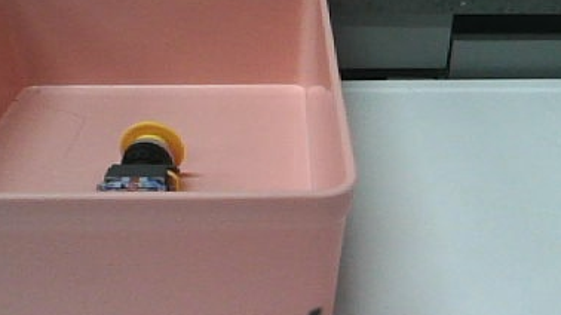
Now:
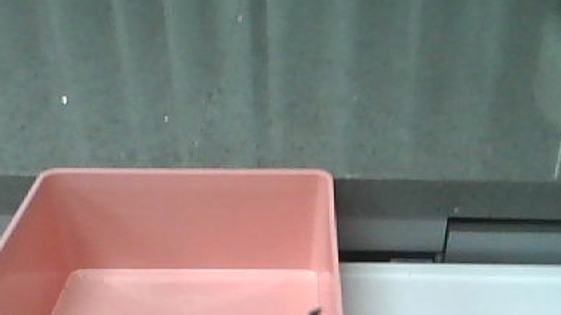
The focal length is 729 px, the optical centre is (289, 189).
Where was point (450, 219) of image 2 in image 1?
[456, 20]
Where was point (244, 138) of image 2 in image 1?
out of view
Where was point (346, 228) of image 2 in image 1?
[338, 37]
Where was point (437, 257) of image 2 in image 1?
[440, 74]
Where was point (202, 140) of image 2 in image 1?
out of view
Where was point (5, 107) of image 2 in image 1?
out of view
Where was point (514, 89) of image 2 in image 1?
out of view
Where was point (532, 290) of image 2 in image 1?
[548, 97]
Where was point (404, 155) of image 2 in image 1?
out of view
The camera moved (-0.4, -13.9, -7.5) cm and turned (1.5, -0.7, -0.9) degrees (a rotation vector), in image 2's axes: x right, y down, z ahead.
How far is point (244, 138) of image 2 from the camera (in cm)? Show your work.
Match in image 1: out of view, so can't triangulate
Estimated depth ~ 67.5 cm
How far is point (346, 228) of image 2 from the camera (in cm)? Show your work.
Match in image 1: (338, 37)
Lens distortion: small
Corrected for the turn = (338, 37) rotated by (-1.5, 0.7, 0.9) degrees = (349, 58)
Parallax in y = 58 - 228 = -170 px
Pixels from centre = 58 - 189 = -131 px
Depth = (focal length * move down - pixels from centre * move ahead) / parallax = (729 * (-13.9) - (-131) * (-7.5)) / (-170) = (-10133.1 - 982.5) / (-170) = -11115.6 / (-170) = 65.4 cm
